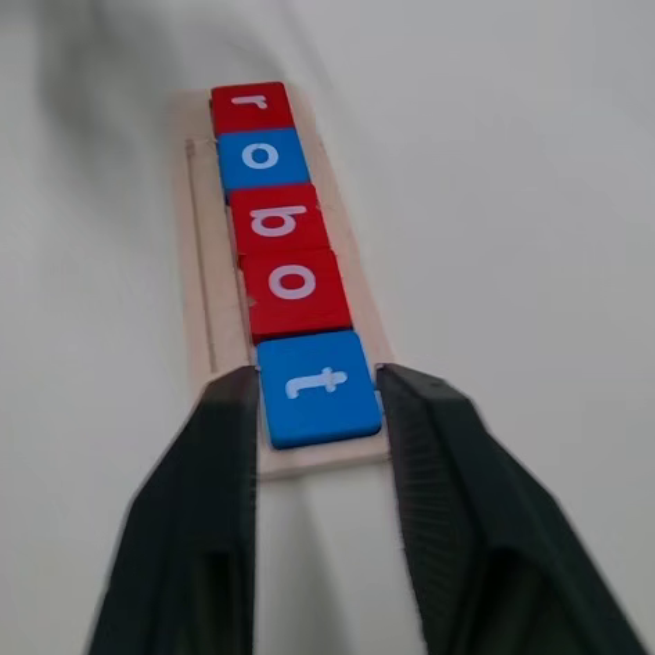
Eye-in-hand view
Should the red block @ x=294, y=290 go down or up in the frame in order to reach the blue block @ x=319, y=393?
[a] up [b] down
b
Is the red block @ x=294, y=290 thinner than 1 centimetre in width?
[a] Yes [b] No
b
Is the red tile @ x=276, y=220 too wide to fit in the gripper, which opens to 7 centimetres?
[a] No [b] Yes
a
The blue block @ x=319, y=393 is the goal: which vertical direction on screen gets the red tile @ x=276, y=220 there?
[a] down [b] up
a
